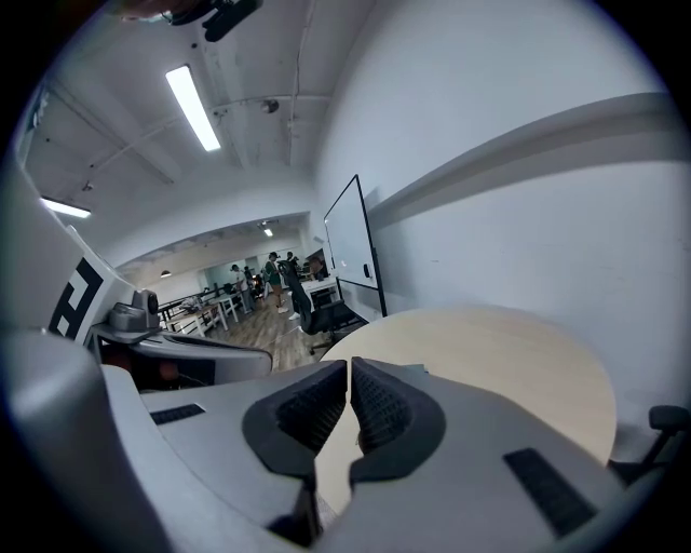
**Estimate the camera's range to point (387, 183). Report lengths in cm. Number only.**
119.5

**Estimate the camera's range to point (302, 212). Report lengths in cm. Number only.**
326.6

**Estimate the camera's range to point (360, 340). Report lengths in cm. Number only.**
76.6

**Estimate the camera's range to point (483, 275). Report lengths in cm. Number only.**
79.8

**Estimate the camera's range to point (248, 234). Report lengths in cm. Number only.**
475.0

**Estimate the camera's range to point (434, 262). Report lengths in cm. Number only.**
114.8

